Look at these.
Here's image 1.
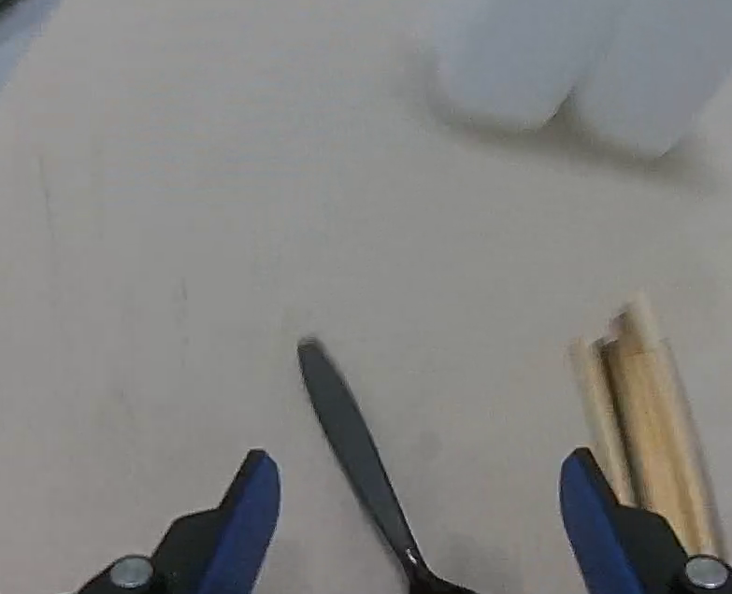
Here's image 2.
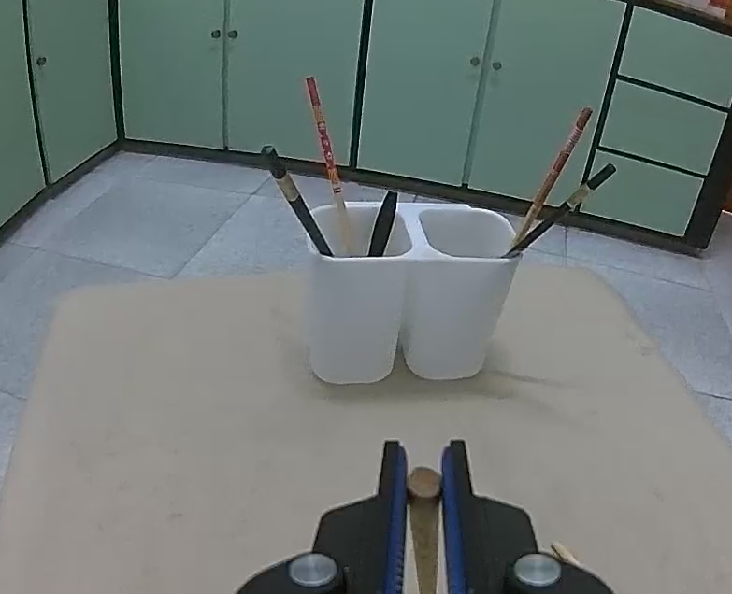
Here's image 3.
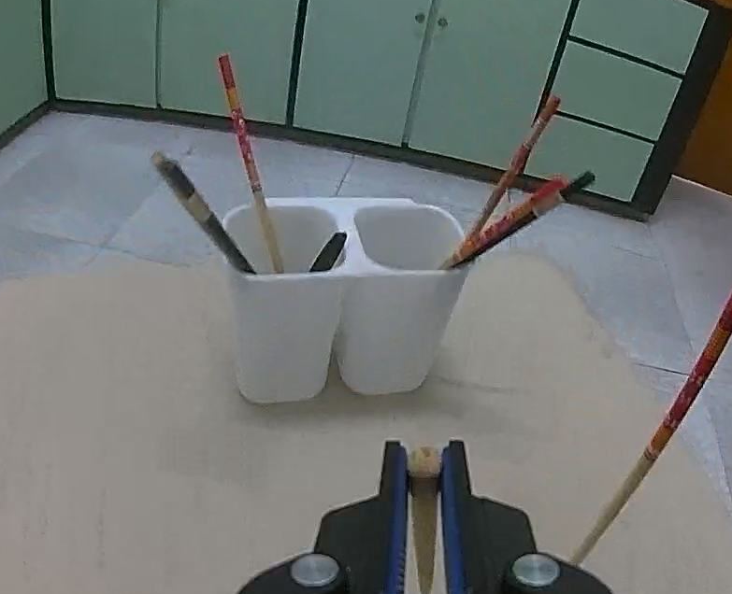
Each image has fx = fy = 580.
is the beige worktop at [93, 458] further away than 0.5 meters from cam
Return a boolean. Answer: false
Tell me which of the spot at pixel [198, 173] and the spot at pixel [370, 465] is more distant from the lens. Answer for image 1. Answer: It's the spot at pixel [198, 173].
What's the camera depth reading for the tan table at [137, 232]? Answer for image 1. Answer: Somewhere near 0.226 meters.
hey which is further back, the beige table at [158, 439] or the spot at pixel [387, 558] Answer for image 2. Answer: the beige table at [158, 439]
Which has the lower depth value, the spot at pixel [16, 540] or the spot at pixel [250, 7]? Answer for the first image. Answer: Looks like the spot at pixel [16, 540].
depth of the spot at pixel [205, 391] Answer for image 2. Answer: The spot at pixel [205, 391] sits about 0.431 meters away.
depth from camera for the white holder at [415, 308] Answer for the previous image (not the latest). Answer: Roughly 0.416 meters.
